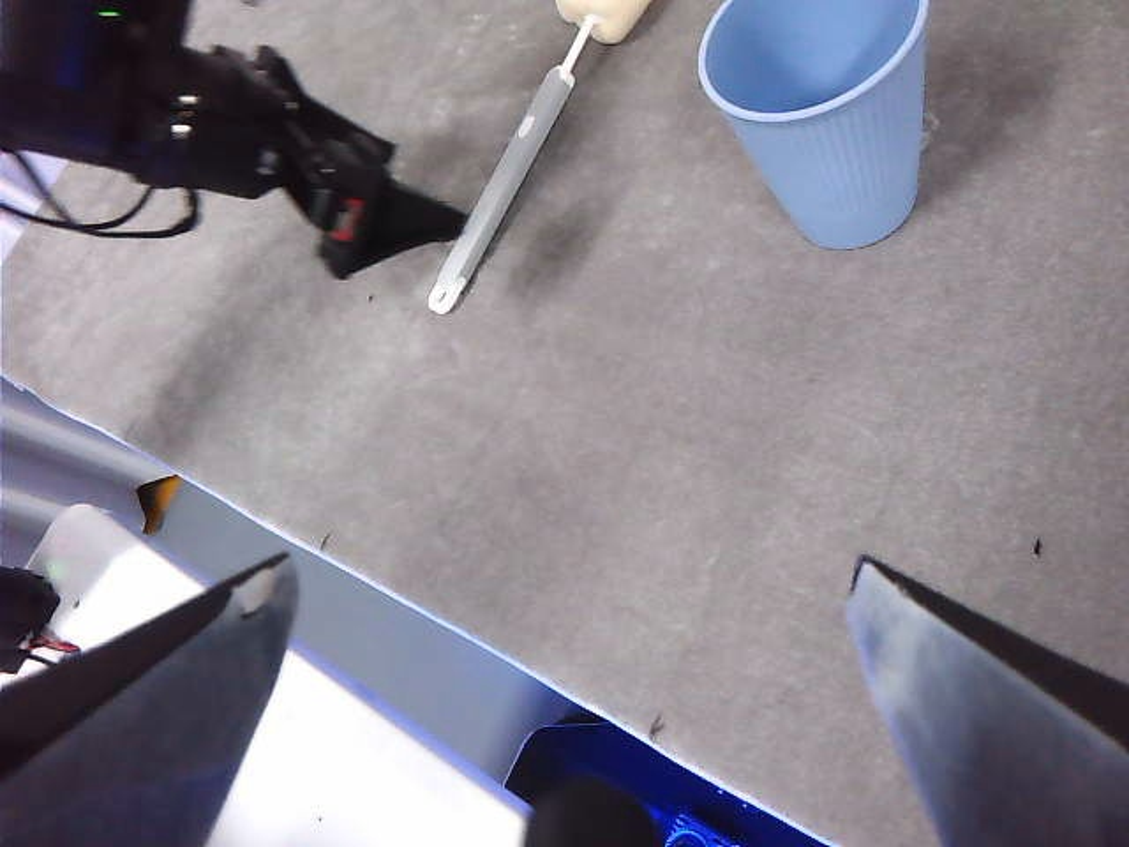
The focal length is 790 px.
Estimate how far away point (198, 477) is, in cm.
52.1
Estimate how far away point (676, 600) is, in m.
0.35
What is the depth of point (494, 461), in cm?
42.1
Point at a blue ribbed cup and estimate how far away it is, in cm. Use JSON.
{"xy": [817, 80], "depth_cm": 33.5}
